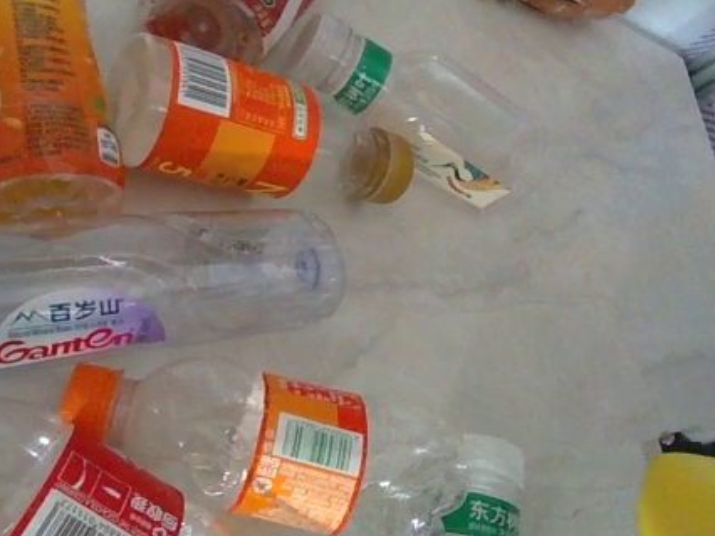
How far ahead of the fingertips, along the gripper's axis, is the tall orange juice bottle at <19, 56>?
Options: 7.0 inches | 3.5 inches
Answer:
7.0 inches
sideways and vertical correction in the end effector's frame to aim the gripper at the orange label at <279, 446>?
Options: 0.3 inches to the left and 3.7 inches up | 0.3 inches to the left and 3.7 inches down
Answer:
0.3 inches to the left and 3.7 inches down
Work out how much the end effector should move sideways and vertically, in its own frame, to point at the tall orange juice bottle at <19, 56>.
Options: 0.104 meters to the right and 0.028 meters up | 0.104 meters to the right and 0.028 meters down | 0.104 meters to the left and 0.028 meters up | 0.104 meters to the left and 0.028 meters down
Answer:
0.104 meters to the left and 0.028 meters up
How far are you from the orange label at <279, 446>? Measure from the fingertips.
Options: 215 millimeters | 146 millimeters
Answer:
146 millimeters
